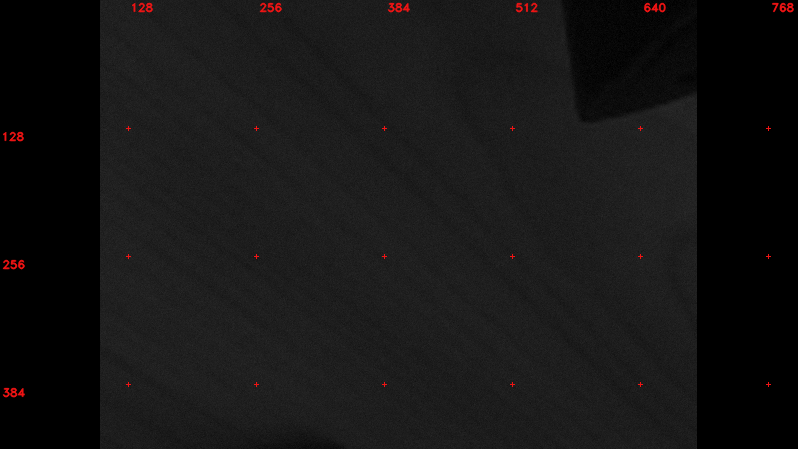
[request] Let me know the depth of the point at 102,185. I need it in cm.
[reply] 10.5 centimeters.
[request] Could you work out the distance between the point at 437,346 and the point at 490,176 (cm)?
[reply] I'd say 2.5 centimeters.
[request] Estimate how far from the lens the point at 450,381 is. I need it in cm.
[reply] The depth is 13.0 centimeters.
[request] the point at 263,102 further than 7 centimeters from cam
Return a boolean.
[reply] true
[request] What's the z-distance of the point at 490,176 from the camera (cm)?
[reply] 11.5 centimeters, roughly.
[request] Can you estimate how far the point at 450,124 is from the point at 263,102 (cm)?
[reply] Somewhere around 2.1 centimeters.
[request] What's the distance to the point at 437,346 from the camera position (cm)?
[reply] It's roughly 12.6 centimeters from the lens.
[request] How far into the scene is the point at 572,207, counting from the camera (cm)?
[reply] Maybe 11.9 centimeters.
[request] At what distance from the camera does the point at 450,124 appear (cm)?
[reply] The camera is 11.0 centimeters from the point at 450,124.
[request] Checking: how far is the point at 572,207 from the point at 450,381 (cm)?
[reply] approx 2.8 centimeters
